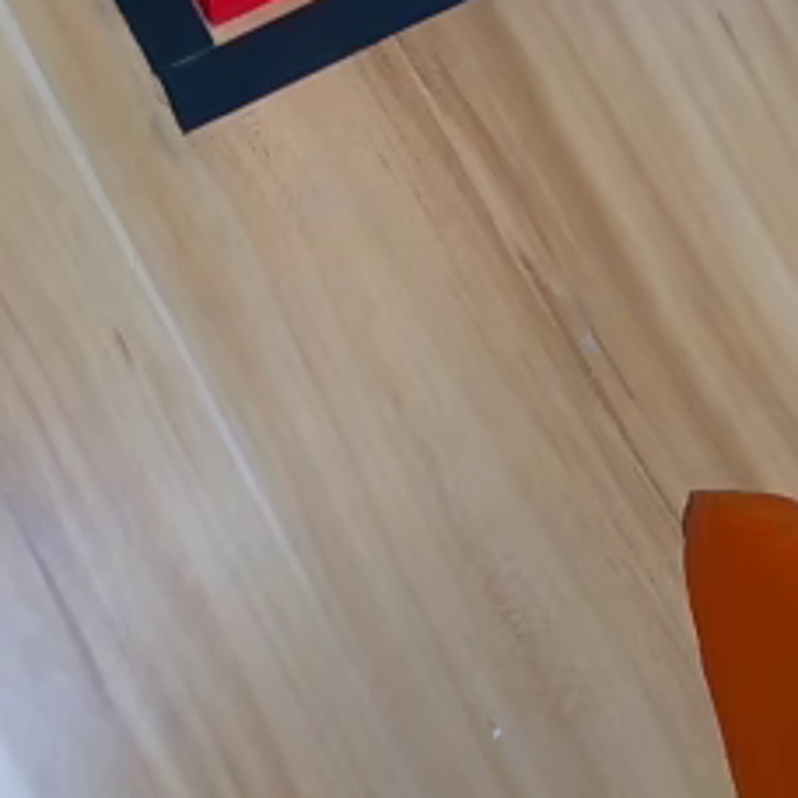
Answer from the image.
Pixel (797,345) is 0.0 in above the tabletop.
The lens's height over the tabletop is 14.6 in.
